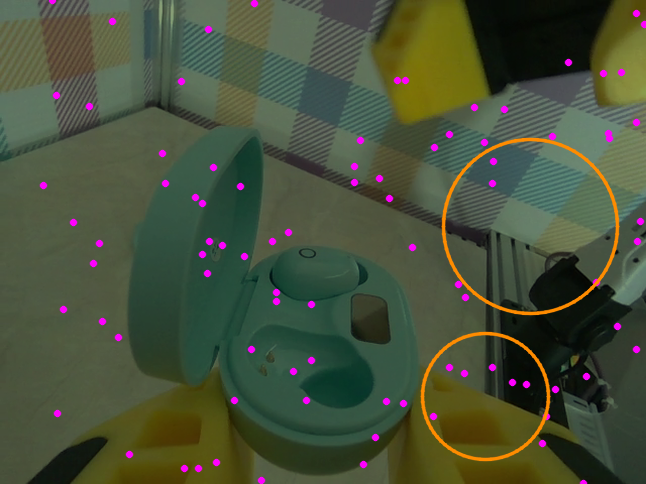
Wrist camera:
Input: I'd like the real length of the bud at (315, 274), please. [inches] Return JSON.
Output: {"result_in": 0.8}
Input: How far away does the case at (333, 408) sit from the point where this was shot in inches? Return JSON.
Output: {"result_in": 2.6}
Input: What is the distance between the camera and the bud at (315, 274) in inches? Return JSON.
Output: {"result_in": 3.5}
